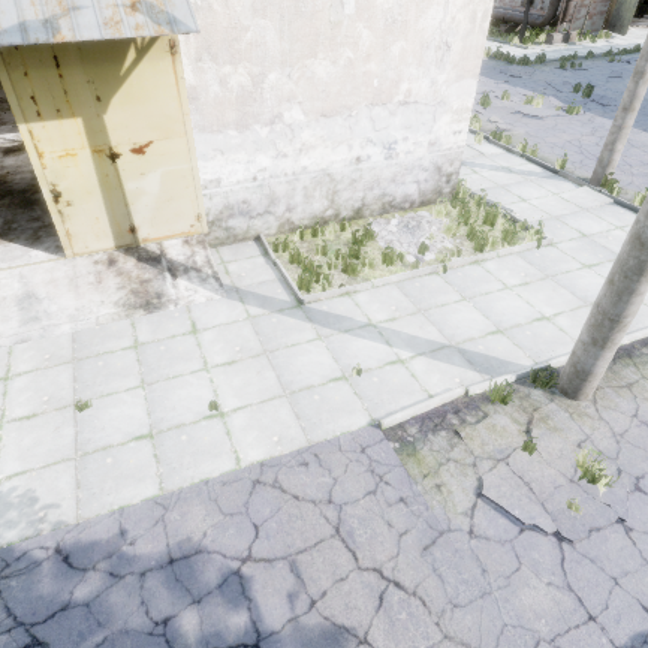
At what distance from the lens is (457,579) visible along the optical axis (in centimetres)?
528

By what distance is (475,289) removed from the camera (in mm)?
9508

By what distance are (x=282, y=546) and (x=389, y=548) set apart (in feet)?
4.04

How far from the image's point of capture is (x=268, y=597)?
507 cm

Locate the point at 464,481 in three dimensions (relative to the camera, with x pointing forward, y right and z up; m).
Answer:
(6.22, 1.79, -2.01)

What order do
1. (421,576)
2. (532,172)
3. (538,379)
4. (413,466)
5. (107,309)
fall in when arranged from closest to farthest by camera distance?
(421,576)
(413,466)
(538,379)
(107,309)
(532,172)

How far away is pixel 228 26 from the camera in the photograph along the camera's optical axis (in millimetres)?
8164

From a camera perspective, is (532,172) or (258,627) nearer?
(258,627)

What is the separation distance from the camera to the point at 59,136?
8.09m

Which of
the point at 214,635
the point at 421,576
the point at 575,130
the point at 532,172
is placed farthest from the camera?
the point at 575,130

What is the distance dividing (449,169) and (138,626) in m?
11.1

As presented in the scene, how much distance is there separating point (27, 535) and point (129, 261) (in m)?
5.52

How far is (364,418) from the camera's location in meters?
6.97

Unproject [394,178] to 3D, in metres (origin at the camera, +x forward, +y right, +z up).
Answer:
(11.44, 1.65, 3.45)

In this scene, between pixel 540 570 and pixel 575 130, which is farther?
pixel 575 130

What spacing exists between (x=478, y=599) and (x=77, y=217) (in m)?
8.94

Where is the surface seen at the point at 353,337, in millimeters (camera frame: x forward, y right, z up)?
(8333, 504, -233)

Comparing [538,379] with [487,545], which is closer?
[487,545]

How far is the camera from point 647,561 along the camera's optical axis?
5.50m

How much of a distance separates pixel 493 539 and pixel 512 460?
120 cm

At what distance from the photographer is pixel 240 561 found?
5342 millimetres

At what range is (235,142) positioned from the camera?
940cm

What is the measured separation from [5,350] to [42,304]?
111 cm
